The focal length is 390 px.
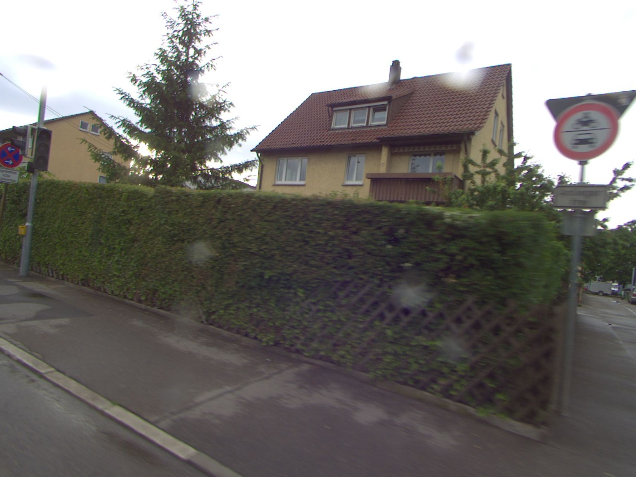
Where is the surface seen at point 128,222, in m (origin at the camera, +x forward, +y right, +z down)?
(7.08, -3.39, -0.28)

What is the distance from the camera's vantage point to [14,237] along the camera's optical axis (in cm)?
941

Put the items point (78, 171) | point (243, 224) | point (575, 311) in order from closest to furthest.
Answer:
1. point (575, 311)
2. point (243, 224)
3. point (78, 171)

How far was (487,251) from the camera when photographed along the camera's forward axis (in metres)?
3.82

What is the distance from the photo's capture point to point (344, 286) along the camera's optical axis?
4559mm

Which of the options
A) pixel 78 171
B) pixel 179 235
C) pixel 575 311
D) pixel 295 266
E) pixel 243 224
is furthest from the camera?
pixel 78 171

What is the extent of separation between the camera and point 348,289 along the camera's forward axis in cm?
452

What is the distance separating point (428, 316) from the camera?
435 cm

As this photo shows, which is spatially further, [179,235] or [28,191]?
[28,191]

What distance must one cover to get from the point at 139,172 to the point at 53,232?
159 inches

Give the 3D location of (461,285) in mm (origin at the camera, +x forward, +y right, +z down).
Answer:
(3864, 1426, 450)

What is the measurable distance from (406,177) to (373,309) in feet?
39.7

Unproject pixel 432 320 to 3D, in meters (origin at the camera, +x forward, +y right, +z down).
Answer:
(3.98, 1.17, 0.81)

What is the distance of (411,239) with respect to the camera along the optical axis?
162 inches

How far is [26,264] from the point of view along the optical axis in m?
8.55

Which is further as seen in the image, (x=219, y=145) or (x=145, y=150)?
(x=145, y=150)

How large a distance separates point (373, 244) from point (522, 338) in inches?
71.6

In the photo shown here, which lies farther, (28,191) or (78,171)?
(78,171)

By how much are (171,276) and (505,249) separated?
489 centimetres

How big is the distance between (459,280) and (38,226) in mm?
9062

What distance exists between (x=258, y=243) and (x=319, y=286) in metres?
1.10

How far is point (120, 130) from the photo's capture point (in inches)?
479

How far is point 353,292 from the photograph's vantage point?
14.6 feet
